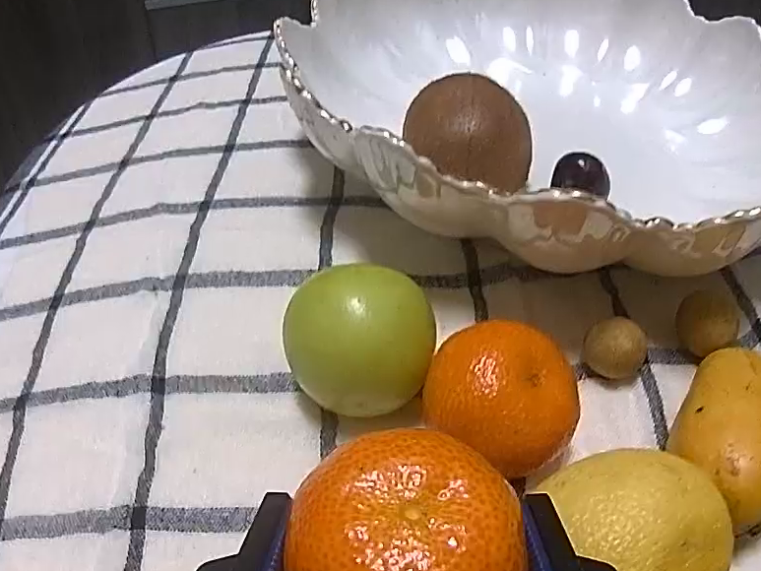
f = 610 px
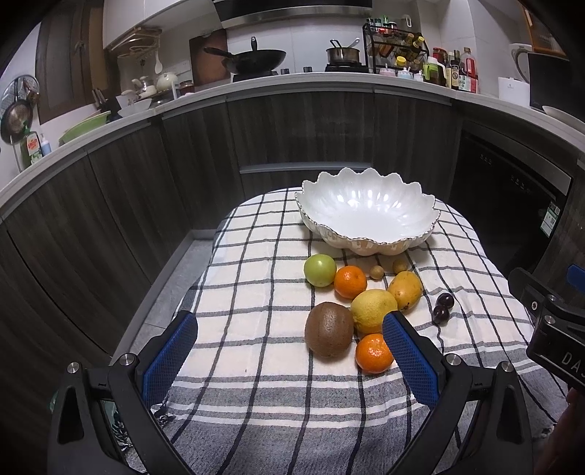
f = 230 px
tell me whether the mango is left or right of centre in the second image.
right
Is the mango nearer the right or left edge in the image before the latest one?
right
